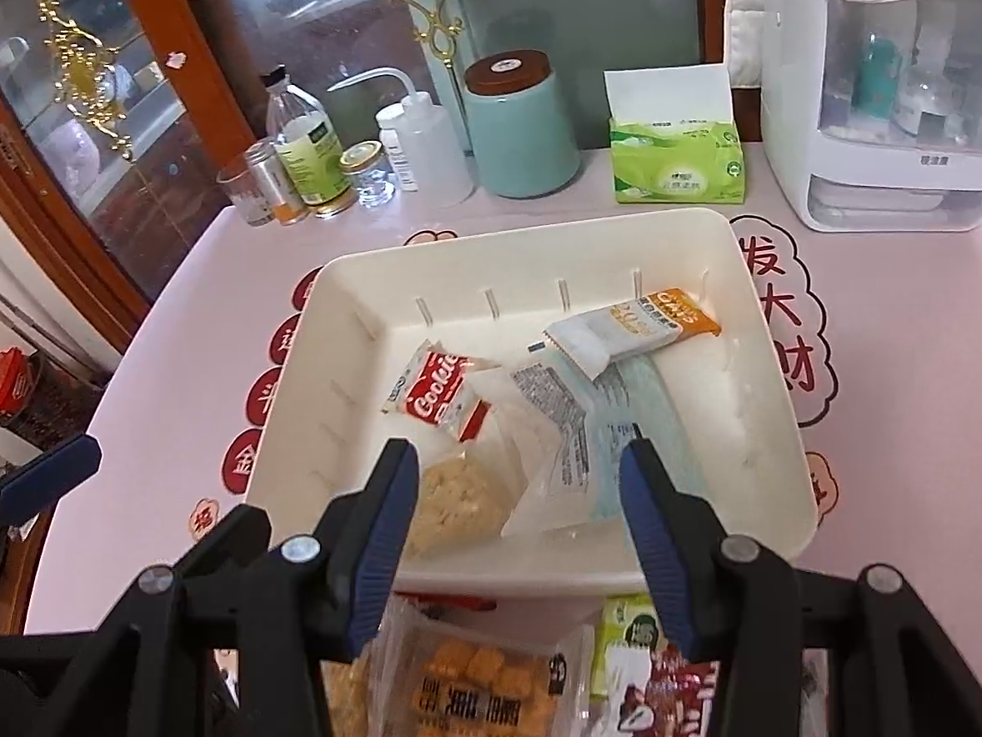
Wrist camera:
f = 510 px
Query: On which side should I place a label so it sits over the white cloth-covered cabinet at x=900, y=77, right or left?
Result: Right.
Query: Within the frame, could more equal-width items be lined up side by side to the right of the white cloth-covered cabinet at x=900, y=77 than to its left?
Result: No.
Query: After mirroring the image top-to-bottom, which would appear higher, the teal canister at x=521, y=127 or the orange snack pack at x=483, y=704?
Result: The orange snack pack.
